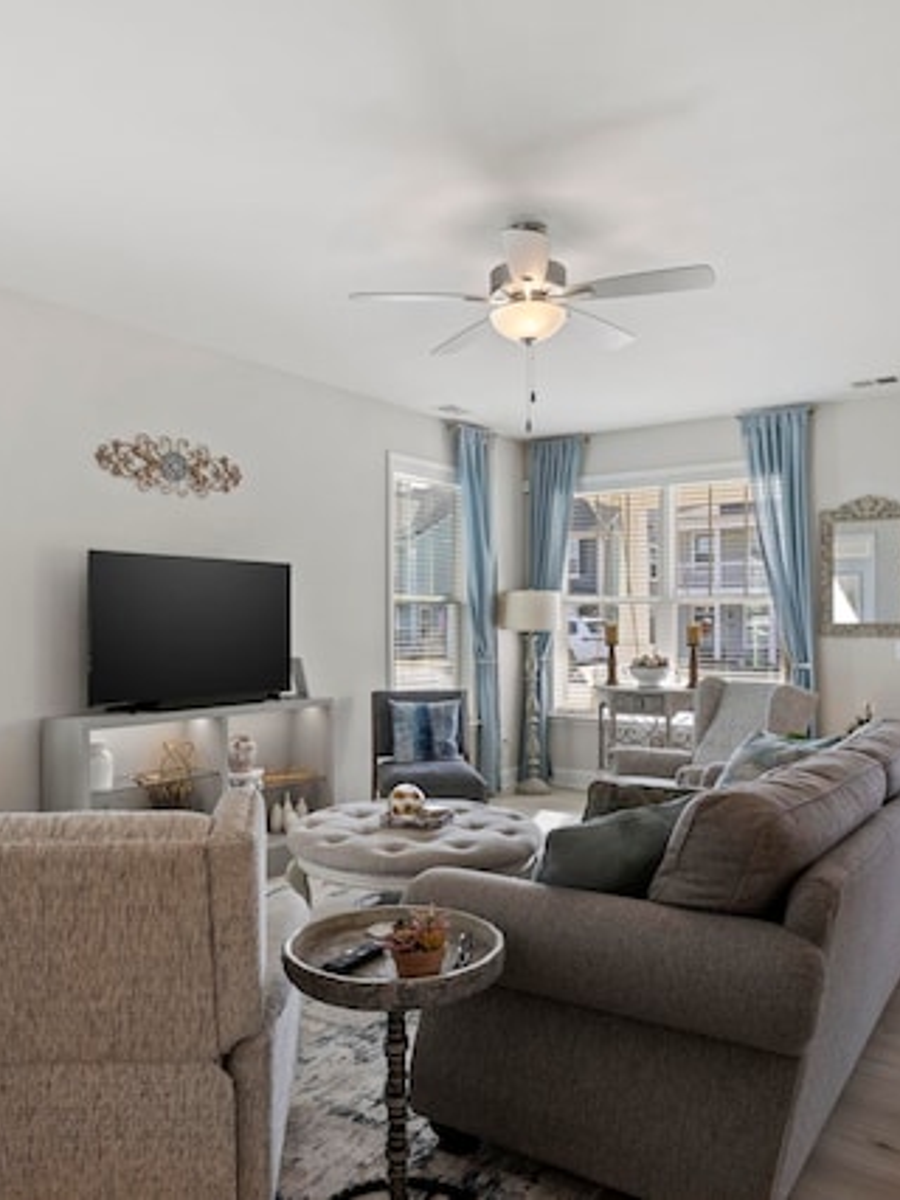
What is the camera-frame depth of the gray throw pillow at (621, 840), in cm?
218.4
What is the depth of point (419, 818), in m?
3.596
